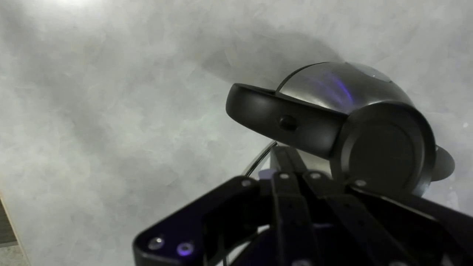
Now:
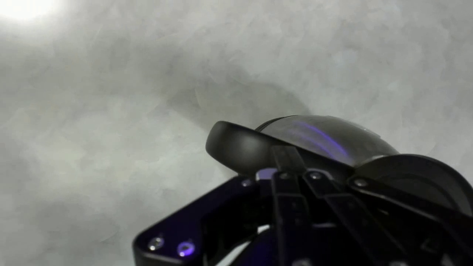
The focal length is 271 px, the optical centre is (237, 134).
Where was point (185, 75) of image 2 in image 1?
[214, 38]
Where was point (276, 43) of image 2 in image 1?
out of view
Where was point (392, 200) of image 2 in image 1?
on the gripper
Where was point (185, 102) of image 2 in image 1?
[217, 63]
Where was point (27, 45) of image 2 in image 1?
[84, 32]
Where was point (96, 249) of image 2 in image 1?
[164, 191]
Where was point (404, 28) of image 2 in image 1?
out of view
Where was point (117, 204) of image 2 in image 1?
[174, 156]
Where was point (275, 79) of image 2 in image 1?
[301, 28]
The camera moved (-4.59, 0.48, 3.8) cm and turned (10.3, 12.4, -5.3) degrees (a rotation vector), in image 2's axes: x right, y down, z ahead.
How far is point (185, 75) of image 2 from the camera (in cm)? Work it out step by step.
Match in image 1: (214, 38)
Lens distortion: small
With the camera's turn undone = (214, 38) rotated by (-10.3, -12.4, 5.3) degrees = (162, 83)
Disparity in x = 162 - 185 = -23 px
Pixels from centre = 162 - 237 = -75 px
Depth = (focal length * move right - pixels from centre * move ahead) / disparity = (271 * (-4.59) - (-75) * 3.8) / (-23) = (-1243.89 - (-285)) / (-23) = -958.89 / (-23) = 41.7 cm
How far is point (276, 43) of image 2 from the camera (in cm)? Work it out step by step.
Match in image 1: out of view, so can't triangulate
Estimated depth ≈ 43.2 cm
